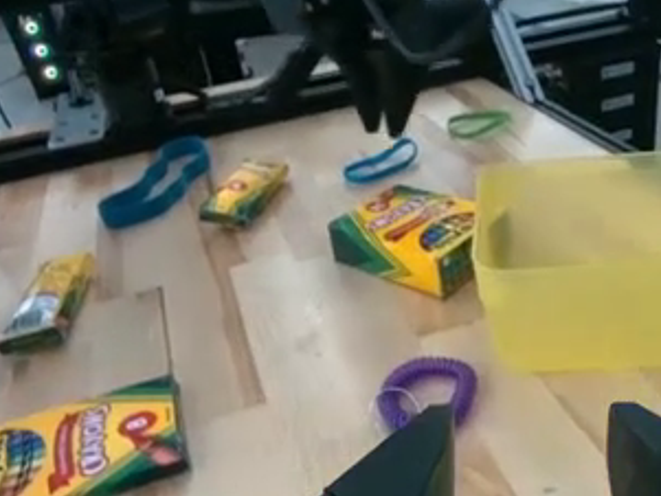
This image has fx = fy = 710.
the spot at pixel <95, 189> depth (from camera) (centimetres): 69.0
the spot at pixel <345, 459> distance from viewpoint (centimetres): 32.9
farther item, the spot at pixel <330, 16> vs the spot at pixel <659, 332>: spot at pixel <330, 16>
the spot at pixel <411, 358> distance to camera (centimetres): 38.6
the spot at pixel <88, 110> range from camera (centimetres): 81.6
